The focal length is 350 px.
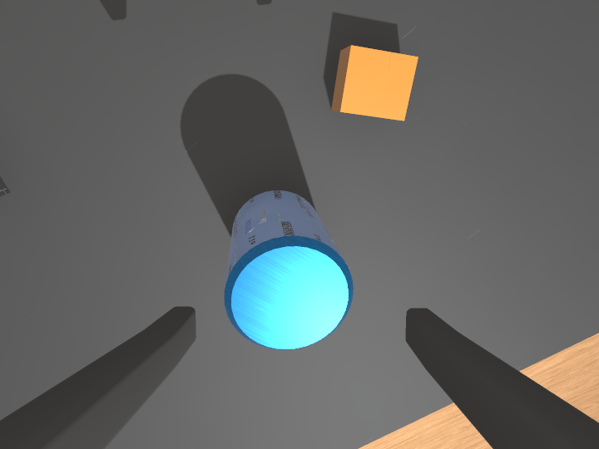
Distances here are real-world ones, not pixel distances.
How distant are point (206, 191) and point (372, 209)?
0.14m

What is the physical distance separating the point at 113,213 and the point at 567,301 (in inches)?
17.50

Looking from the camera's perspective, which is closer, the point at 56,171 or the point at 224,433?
the point at 56,171

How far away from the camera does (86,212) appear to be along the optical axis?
275mm

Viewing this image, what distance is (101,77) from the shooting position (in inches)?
9.68

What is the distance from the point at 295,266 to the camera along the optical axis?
0.19m

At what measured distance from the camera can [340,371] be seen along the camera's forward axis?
361 millimetres

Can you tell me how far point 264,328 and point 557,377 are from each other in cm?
184.8

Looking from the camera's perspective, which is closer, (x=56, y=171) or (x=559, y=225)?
(x=56, y=171)

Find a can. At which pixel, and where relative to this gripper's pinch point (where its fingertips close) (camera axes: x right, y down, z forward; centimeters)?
[284, 273], offset (-0.8, -1.2, 5.7)

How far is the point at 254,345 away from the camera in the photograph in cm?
33.7

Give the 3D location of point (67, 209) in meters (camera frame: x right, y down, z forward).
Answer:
(-0.178, -0.012, 0.272)

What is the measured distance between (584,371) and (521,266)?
5.514 ft

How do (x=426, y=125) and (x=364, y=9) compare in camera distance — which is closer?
(x=364, y=9)

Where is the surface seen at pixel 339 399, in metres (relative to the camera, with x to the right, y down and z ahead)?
(0.042, 0.184, 0.373)

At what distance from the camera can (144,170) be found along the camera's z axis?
0.27 meters

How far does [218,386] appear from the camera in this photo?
0.35 metres

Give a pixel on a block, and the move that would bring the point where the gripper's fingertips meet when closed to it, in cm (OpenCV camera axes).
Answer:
[373, 82], offset (5.1, -13.6, 10.8)

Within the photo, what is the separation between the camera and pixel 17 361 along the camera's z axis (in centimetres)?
31.0
